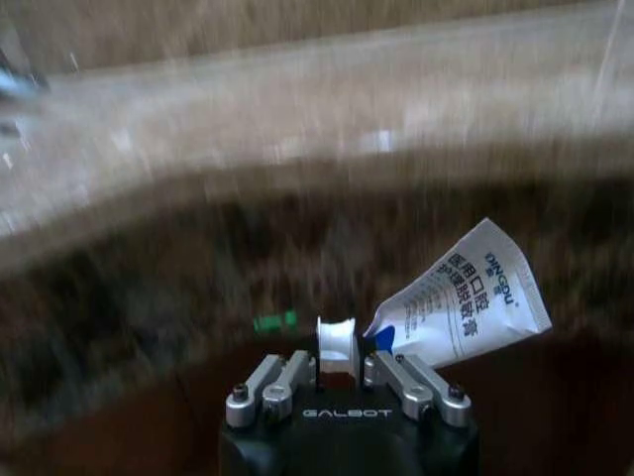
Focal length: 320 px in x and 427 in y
If you stretched a string from point [581, 331] straight to point [606, 347], how long would it be, in inches? Digits only.
=> 1.6
Distance, point [545, 268] to point [617, 332], in inches? Digits only.
=> 5.1
Could you estimate how far point [617, 332] is from the camera, in inches? Digits only.
=> 14.2
is point [545, 268] closer than 7 in to the camera
True or false?
=> false
camera to point [606, 347] distance pls
Give it in inches. Digits only.
=> 14.9
Depth to point [581, 331], please. Give it in inches. Digits only.
=> 14.6
